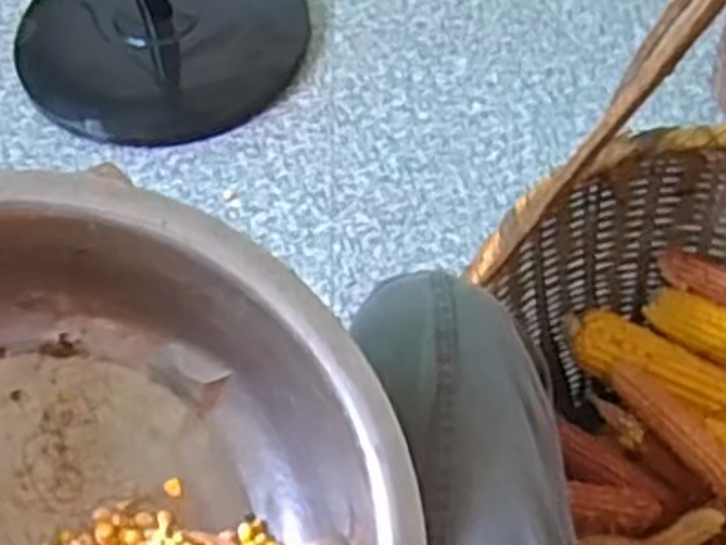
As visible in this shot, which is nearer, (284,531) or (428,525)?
(428,525)

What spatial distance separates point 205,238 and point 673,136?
42.7 cm

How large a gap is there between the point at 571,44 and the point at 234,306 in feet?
2.842

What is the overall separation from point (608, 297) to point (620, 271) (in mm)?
28

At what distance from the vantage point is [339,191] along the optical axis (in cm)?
115.3

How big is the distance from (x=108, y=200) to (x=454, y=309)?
190 millimetres

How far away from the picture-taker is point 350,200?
1.146 m

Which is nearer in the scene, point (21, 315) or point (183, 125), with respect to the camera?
point (21, 315)

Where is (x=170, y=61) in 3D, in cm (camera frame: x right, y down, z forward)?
(-24.2, -26.6, 131.1)

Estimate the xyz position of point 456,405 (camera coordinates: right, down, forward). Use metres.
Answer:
(0.046, 0.065, 0.512)

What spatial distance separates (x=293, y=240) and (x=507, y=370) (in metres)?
0.606

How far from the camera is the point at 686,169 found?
32.67 inches

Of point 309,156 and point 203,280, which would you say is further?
point 309,156

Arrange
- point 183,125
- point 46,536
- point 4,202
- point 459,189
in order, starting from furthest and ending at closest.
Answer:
point 183,125 > point 459,189 > point 46,536 > point 4,202

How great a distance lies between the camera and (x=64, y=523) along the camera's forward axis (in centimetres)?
53.4

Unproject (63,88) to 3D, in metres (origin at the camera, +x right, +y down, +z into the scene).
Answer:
(-0.401, -0.246, 1.388)

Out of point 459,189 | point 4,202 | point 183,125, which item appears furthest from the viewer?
point 183,125

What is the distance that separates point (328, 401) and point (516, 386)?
109 mm

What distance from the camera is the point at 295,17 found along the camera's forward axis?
4.412 feet

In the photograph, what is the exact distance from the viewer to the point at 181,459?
21.79 inches

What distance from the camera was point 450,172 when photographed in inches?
45.68

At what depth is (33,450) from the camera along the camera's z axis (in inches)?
21.20

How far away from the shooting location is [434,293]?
563 mm
